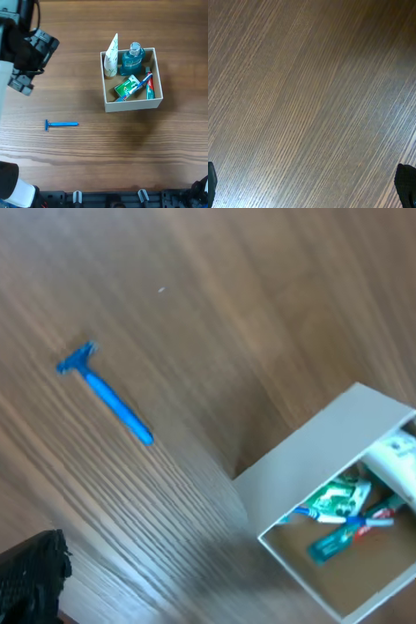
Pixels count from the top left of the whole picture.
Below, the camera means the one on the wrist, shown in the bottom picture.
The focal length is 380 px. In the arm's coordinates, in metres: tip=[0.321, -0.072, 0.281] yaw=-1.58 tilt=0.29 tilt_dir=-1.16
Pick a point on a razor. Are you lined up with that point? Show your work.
Razor: at (104, 392)
Going straight down, the gripper lands at: (169, 352)
Offset right in the image ~ -0.062 m
Offset up in the image ~ -0.032 m
Image right, in the arm's axes = (cos(yaw), sin(yaw)) = (cos(-1.58), sin(-1.58)) = (-0.009, -1.000)
Image up, in the arm's axes = (-sin(yaw), cos(yaw)) = (1.000, -0.009)
Move = offset right * image right + offset up * image up = -0.062 * (-0.009, -1.000) + (-0.032) * (1.000, -0.009) = (-0.031, 0.062) m
New position = tip + move = (0.321, -0.072) + (-0.031, 0.062) = (0.290, -0.010) m
Distance to move = sqrt((-0.031)**2 + 0.062**2) = 0.069 m
Lined up (within 0.02 m)? 0.069 >= 0.02, so no
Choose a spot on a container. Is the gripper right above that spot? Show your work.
Container: at (323, 458)
Going straight down, the gripper lands at: (169, 352)
Offset right in the image ~ 0.138 m
Offset up in the image ~ -0.095 m
Image right, in the arm's axes = (cos(yaw), sin(yaw)) = (cos(-1.58), sin(-1.58)) = (-0.009, -1.000)
Image up, in the arm's axes = (-sin(yaw), cos(yaw)) = (1.000, -0.009)
Move = offset right * image right + offset up * image up = 0.138 * (-0.009, -1.000) + (-0.095) * (1.000, -0.009) = (-0.096, -0.137) m
New position = tip + move = (0.321, -0.072) + (-0.096, -0.137) = (0.225, -0.209) m
Distance to move = sqrt((-0.096)**2 + (-0.137)**2) = 0.167 m
Lined up (within 0.02 m)? 0.167 >= 0.02, so no
